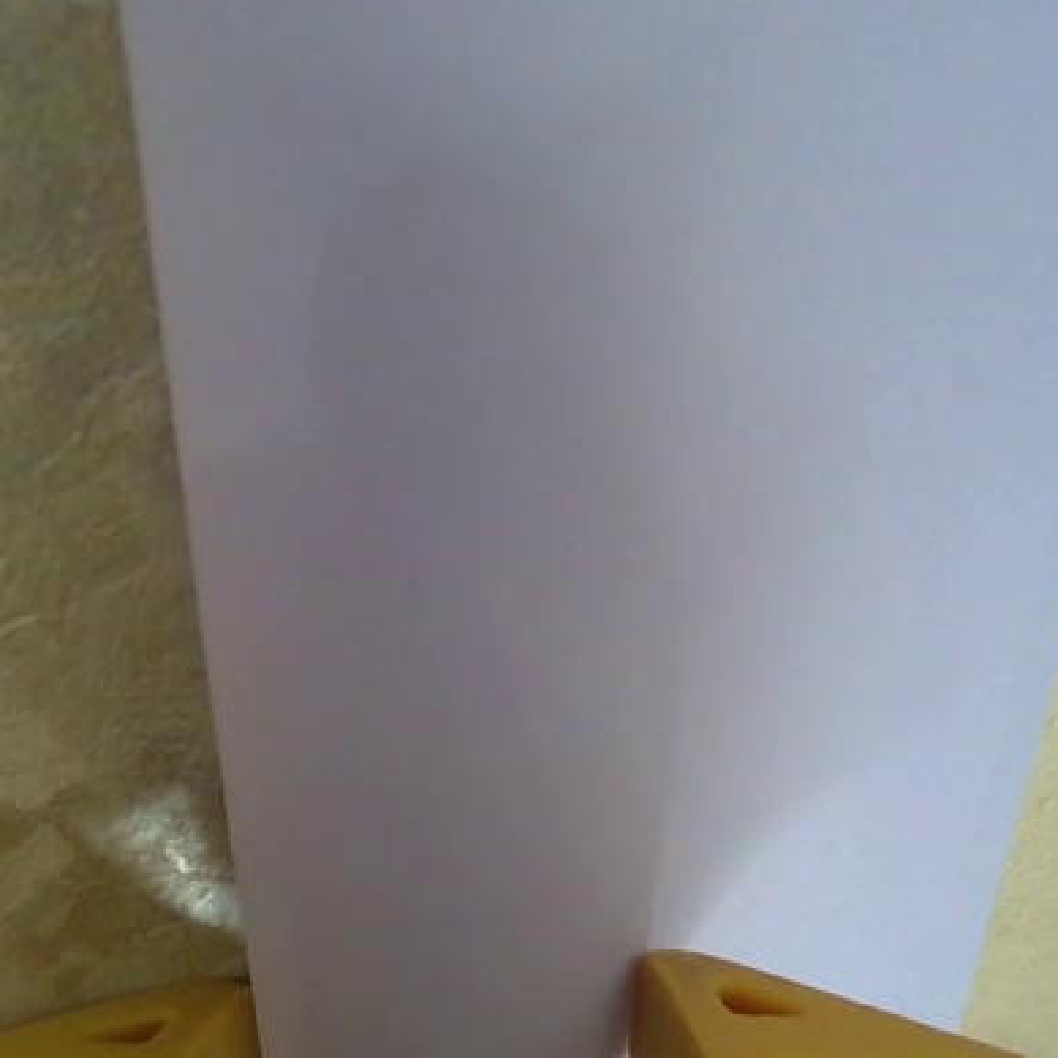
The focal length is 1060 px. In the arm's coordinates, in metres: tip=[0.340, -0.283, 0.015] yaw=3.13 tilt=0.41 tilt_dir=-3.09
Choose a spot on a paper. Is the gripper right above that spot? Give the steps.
Paper: pixel (656, 338)
Spot straight below the gripper: (427, 1002)
Error right in the image ≈ 0.017 m
Error up in the image ≈ 0.057 m
Image right, in the arm's axes = (cos(yaw), sin(yaw)) = (cos(3.13), sin(3.13)) = (-1.000, 0.012)
Image up, in the arm's axes = (-sin(yaw), cos(yaw)) = (-0.012, -1.000)
Move = error right × image right + error up × image up = 0.017 × (-1.000, 0.012) + 0.057 × (-0.012, -1.000) = (-0.018, -0.057) m
Target = tip + move = (0.340, -0.283) + (-0.018, -0.057) = (0.322, -0.340) m
Length of the move = √((-0.018)² + (-0.057)²) = 0.060 m
Lined up (within 0.02 m)? 0.060 ≥ 0.02, so no
